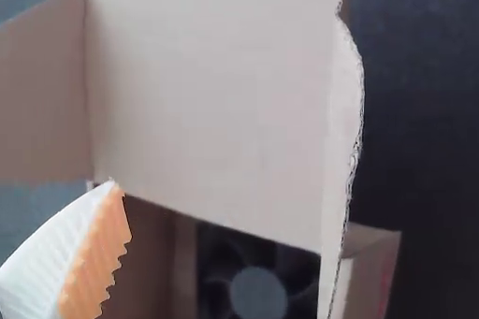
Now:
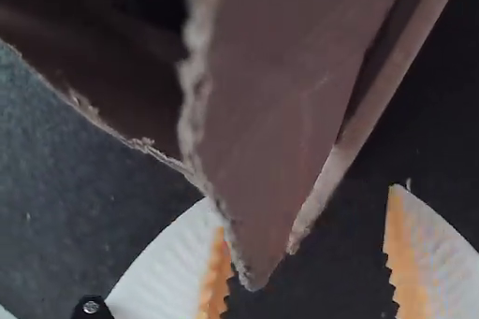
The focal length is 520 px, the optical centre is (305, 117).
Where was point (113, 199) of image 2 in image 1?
out of view
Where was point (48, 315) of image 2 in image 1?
out of view
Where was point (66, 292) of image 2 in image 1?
out of view
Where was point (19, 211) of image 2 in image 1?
out of view
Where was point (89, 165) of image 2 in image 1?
out of view
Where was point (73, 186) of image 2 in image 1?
out of view
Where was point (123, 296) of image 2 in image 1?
out of view
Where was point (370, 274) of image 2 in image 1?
out of view
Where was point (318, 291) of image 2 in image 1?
out of view
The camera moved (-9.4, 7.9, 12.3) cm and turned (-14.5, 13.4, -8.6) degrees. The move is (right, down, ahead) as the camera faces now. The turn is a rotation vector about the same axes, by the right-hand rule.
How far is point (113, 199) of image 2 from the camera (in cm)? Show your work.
Same point in image 1: out of view, so can't triangulate
Depth by eye ≈ 23.8 cm
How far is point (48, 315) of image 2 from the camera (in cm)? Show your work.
Same point in image 1: out of view, so can't triangulate
Depth by eye ≈ 25.9 cm
